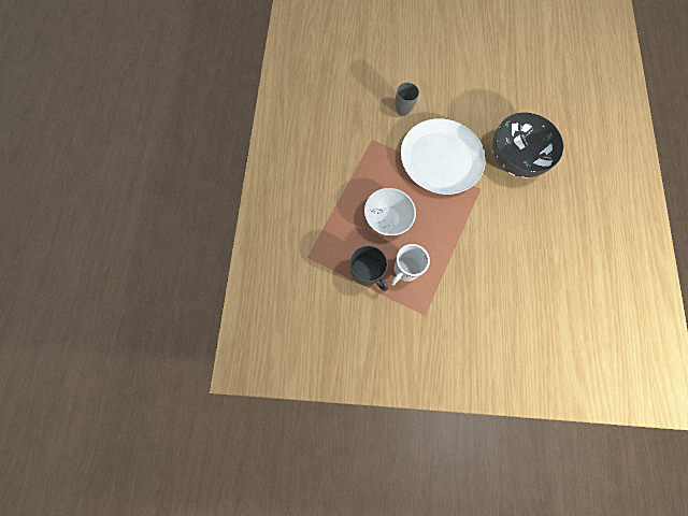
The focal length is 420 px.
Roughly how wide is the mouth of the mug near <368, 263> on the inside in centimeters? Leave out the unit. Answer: 8.6
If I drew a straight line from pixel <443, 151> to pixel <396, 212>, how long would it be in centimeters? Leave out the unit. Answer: 23.6
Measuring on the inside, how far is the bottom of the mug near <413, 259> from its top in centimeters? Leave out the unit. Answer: 7.2
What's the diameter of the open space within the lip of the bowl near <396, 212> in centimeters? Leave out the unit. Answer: 12.5
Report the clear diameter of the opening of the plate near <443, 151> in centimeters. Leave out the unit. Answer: 23.1
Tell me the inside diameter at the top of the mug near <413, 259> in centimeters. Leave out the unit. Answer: 7.1
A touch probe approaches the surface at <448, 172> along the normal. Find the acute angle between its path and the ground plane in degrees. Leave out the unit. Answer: 90
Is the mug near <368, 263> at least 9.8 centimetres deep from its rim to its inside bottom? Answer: No.
